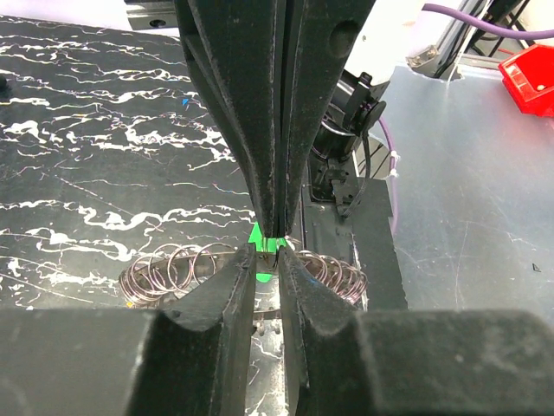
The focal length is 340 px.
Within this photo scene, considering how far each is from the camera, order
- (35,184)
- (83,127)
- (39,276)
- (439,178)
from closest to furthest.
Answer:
(39,276) < (35,184) < (83,127) < (439,178)

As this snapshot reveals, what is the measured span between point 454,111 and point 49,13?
754 millimetres

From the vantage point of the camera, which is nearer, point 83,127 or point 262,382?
point 262,382

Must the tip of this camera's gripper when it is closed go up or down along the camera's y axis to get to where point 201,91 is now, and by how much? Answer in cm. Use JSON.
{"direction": "up", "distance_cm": 6.6}

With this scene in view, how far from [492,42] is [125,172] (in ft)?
8.406

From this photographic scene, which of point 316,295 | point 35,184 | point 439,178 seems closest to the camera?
point 316,295

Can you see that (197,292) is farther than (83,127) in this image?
No

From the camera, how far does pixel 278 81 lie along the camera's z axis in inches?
3.55

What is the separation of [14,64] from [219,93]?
0.582 metres

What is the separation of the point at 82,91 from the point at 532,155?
0.755 metres

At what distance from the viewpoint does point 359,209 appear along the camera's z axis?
1.526ft

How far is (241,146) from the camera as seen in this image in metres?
0.130

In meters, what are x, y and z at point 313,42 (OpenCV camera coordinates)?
(0.011, -0.041, 0.083)

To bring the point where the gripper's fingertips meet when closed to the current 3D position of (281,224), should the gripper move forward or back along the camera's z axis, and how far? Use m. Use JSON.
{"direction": "back", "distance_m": 0.019}

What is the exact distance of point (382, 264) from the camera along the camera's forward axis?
16.68 inches

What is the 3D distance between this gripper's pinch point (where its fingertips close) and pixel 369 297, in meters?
0.286

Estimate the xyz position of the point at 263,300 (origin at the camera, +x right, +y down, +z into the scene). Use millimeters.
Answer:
(-8, 99, 377)

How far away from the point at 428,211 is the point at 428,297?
0.132 meters

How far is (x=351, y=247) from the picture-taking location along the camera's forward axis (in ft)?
1.418

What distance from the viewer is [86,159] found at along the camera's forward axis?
1.452 ft

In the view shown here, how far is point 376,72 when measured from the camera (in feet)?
1.204

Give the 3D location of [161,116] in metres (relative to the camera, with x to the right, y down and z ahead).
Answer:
(-0.163, -0.140, 0.504)

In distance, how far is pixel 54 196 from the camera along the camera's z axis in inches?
16.01

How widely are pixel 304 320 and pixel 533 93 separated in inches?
30.19

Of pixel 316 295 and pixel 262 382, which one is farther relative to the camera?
pixel 262 382

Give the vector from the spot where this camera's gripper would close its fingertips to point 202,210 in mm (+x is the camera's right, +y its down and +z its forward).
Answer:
(-84, -19, 278)

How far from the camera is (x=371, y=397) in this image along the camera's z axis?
0.099ft
